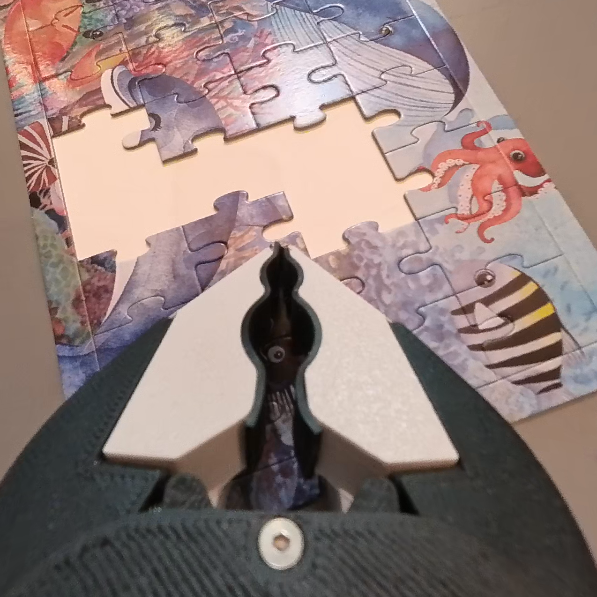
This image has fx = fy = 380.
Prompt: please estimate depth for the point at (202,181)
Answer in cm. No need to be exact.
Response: around 17 cm

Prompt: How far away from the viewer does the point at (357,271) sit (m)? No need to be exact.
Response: around 0.15 m

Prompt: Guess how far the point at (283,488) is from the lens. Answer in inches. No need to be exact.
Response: around 5 in

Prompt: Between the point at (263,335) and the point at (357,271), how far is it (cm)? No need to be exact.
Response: around 6 cm

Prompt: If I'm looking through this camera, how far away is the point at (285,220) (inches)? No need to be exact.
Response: around 6 in

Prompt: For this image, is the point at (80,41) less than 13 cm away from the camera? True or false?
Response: false

